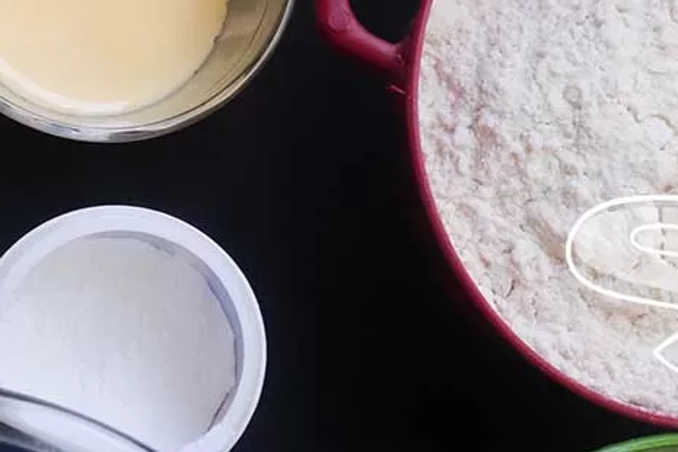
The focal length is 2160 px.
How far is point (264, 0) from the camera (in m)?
0.445
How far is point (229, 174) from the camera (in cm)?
46.3
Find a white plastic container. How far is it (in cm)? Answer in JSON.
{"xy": [166, 242], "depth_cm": 43.9}
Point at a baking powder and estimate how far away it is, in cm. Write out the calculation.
Location: (121, 340)
Edge pixels: (10, 296), (235, 384)
Span in the image = √((235 - 10)² + (384 - 296)²) = 242 px
Real span ≈ 5.0 cm
Depth = focal length · real span / span in the image = 2160 · 5.0 / 242 = 44.6 cm
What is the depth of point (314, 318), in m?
0.465
